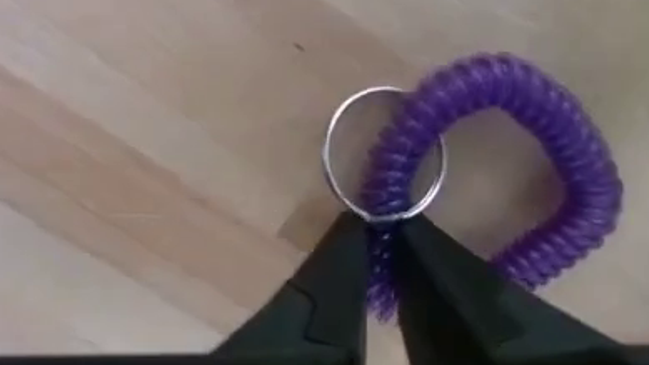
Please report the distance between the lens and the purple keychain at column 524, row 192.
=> about 10.4 cm
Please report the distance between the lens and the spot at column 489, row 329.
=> about 6.4 cm
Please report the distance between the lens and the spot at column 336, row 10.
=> about 9.1 cm
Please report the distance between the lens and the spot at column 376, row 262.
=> about 10.6 cm
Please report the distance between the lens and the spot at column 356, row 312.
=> about 6.8 cm
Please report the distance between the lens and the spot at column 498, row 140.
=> about 10.0 cm
